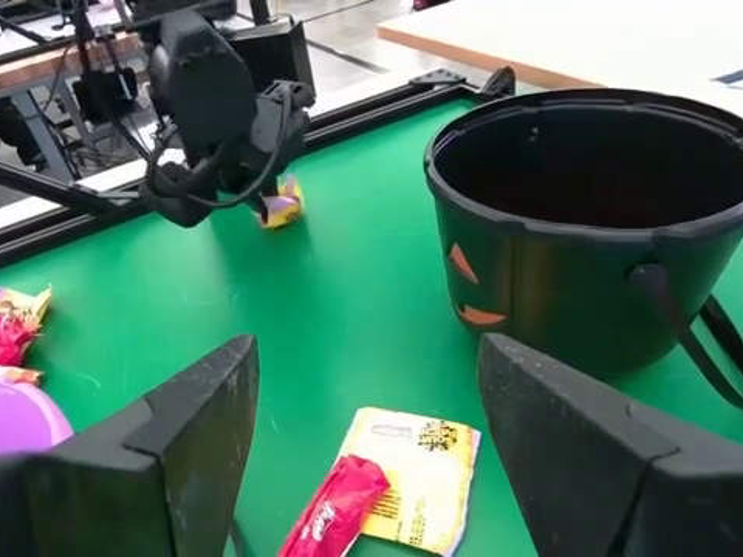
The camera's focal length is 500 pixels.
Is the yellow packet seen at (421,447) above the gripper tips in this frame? No.
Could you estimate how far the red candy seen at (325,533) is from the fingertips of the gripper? 7.2 in.
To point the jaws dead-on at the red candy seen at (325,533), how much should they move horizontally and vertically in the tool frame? 0.3 in left and 6.2 in down.
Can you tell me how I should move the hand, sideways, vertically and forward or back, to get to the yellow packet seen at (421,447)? 1.9 in right, 5.7 in down and 5.8 in forward.
